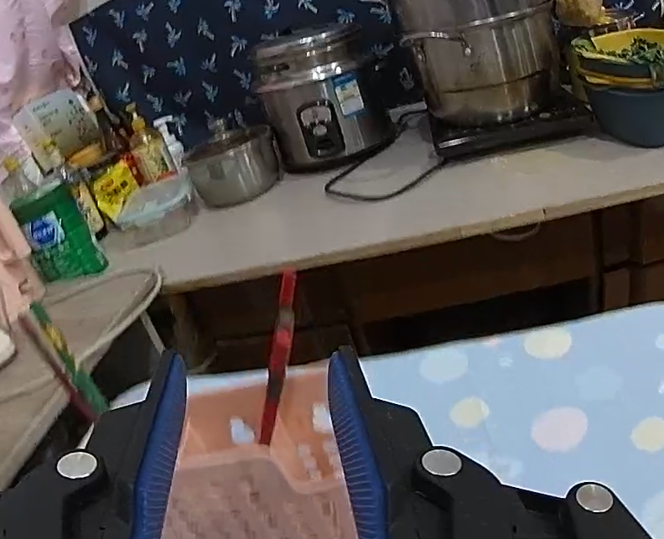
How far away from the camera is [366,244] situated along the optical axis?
695mm

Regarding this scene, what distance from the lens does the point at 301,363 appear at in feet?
3.160

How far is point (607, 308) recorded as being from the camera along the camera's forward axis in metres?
0.840

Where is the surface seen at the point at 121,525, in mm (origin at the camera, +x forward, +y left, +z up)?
(67, 30, -39)

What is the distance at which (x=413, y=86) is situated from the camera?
1154 millimetres

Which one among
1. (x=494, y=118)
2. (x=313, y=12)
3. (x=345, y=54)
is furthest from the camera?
(x=313, y=12)

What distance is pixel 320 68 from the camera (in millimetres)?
893

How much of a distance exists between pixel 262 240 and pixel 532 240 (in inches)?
16.49

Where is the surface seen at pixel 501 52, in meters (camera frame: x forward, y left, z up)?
(0.738, -0.277, 0.332)

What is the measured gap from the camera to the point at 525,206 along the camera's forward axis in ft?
2.135

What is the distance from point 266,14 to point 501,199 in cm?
73.8

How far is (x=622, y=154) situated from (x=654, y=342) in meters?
0.390

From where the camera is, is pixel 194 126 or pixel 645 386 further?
pixel 194 126

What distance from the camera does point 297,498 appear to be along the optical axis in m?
0.291

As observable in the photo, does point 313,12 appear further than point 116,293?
Yes

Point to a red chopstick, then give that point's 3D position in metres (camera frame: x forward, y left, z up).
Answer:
[280,355], at (0.243, 0.024, -0.040)

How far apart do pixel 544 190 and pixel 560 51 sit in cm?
31.6

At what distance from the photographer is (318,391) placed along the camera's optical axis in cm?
32.9
